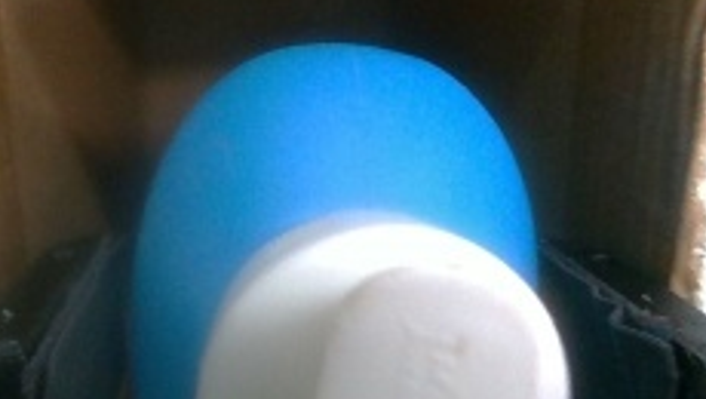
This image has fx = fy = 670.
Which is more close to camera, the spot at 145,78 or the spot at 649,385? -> spot at 649,385
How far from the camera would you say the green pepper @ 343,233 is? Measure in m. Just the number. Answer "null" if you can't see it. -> null
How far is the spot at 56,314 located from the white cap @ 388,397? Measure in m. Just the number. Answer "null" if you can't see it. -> 0.038
